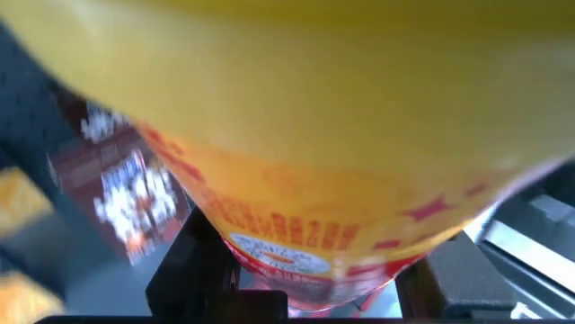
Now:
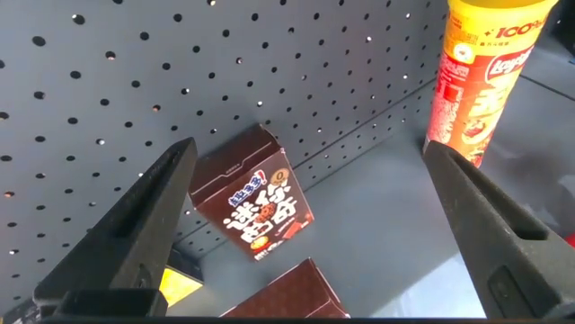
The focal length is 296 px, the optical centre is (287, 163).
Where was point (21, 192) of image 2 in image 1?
out of view
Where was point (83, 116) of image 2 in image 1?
out of view
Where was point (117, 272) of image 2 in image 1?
on the gripper
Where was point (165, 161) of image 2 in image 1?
on the gripper
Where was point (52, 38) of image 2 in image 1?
out of view
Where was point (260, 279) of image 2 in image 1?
hidden
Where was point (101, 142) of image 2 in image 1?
out of view
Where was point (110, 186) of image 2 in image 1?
out of view
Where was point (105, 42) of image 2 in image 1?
out of view
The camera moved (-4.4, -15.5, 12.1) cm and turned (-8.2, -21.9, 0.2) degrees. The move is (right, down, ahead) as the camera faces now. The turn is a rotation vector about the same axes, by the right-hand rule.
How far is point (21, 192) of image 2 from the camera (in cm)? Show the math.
In image 1: out of view, so can't triangulate
Estimated depth ~ 21.8 cm
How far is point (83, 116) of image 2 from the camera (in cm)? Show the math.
In image 1: out of view, so can't triangulate
Estimated depth ~ 20.7 cm
